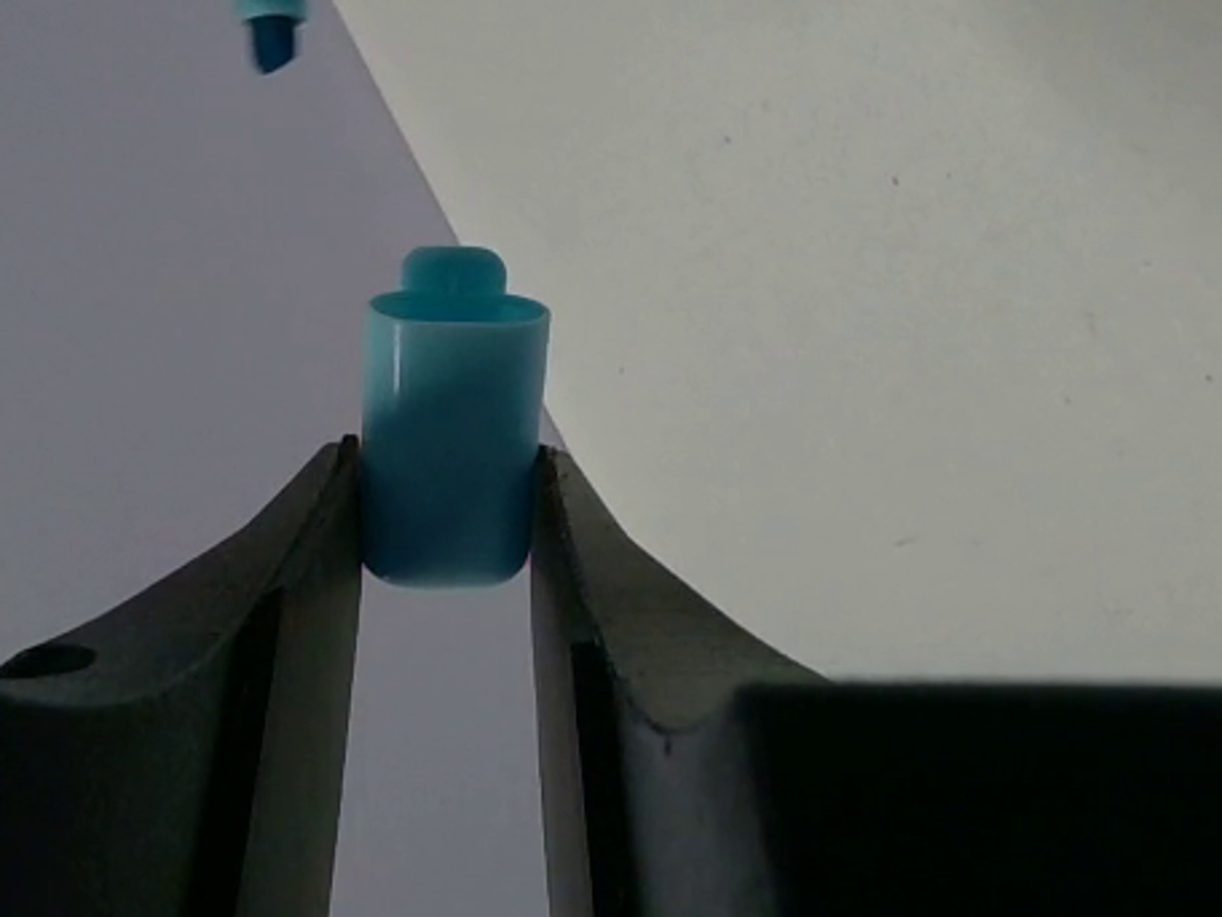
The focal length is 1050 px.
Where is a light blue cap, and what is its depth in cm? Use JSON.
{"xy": [454, 395], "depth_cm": 13.1}
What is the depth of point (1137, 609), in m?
0.335
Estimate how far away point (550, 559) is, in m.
0.116
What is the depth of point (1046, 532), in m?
0.356
